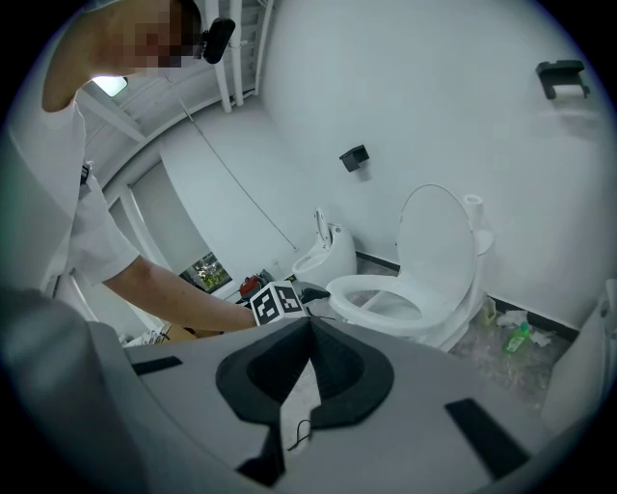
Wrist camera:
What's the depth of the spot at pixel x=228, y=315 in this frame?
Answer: The estimated depth of the spot at pixel x=228, y=315 from the camera is 0.24 m.
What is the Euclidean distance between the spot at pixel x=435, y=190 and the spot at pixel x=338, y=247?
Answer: The spot at pixel x=435, y=190 and the spot at pixel x=338, y=247 sit about 0.92 m from each other.
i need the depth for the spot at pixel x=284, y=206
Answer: The distance between the lens and the spot at pixel x=284, y=206 is 1.87 m.
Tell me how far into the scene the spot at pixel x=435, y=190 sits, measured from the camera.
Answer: The z-distance from the camera to the spot at pixel x=435, y=190 is 0.37 m.
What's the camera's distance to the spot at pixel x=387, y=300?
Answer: From where the picture was taken, the spot at pixel x=387, y=300 is about 0.60 m away.
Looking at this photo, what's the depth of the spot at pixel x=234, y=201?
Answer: The distance between the lens and the spot at pixel x=234, y=201 is 1.67 m.
